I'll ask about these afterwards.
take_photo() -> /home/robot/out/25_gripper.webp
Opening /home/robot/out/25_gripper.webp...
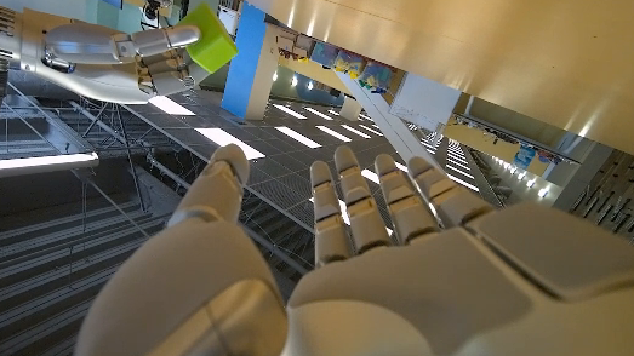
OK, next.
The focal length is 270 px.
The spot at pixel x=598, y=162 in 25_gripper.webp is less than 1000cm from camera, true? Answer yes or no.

yes

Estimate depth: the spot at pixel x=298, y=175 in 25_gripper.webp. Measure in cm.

417

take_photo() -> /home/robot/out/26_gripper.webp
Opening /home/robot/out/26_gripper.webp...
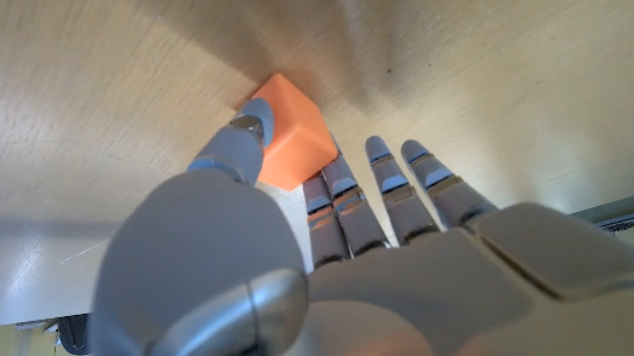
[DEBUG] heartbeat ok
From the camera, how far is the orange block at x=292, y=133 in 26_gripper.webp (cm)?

11

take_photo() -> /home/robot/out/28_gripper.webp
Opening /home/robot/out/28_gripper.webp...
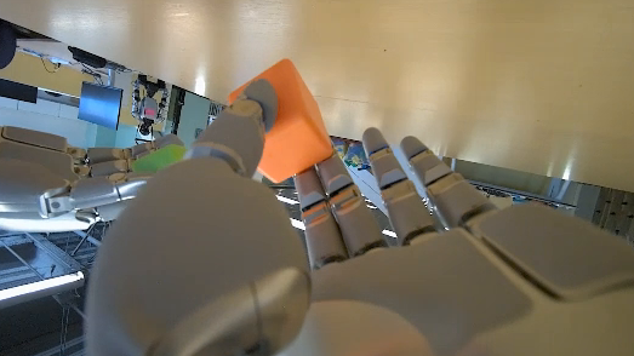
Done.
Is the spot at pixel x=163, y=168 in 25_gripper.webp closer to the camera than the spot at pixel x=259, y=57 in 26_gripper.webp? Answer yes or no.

no

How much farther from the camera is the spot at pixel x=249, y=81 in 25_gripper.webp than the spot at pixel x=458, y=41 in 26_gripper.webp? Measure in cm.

561

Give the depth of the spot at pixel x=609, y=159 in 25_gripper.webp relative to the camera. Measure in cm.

525

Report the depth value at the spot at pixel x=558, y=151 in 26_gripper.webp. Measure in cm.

38

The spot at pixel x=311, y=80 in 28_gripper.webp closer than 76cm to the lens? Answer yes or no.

yes

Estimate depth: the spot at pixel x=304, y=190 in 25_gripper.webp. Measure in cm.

385

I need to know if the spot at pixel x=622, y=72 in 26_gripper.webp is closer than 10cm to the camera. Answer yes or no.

no

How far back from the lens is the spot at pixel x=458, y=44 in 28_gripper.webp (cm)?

30

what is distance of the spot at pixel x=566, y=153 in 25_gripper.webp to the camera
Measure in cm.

356

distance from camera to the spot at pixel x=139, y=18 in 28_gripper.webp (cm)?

44

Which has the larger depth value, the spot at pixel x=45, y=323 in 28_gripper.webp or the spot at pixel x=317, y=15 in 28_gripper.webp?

spot at pixel x=45, y=323 in 28_gripper.webp

